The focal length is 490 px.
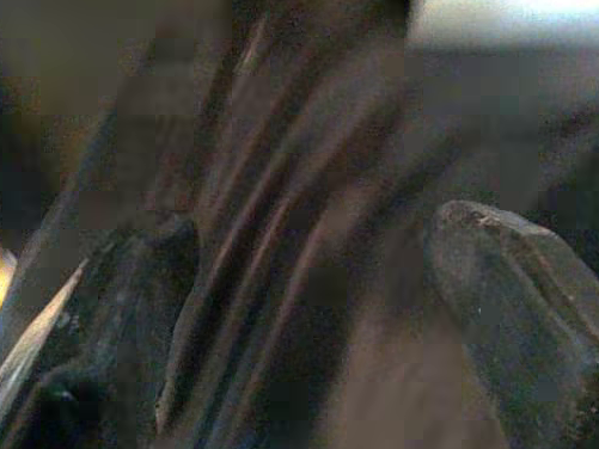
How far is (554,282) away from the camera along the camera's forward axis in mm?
71

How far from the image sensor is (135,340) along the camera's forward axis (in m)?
0.069

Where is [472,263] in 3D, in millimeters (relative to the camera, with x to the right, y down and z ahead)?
(31, 7, 88)

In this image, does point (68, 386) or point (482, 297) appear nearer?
point (68, 386)

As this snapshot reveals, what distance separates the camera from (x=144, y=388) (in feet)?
0.242

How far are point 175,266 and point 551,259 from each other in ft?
0.205

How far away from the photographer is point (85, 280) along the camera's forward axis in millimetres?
69

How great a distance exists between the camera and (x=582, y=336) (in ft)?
0.212

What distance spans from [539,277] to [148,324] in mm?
59

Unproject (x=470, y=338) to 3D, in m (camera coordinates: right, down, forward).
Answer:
(0.030, 0.020, 0.086)

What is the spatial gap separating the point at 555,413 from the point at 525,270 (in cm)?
2.0

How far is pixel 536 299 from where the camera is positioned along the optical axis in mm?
71

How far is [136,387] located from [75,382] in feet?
0.045

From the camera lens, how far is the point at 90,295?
6.6 centimetres

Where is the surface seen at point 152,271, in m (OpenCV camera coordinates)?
(-0.023, 0.007, 0.076)

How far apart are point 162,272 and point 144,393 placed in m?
0.019

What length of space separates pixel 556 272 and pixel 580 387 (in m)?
0.016

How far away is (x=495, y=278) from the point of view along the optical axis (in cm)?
8.0

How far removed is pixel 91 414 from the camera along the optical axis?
60mm
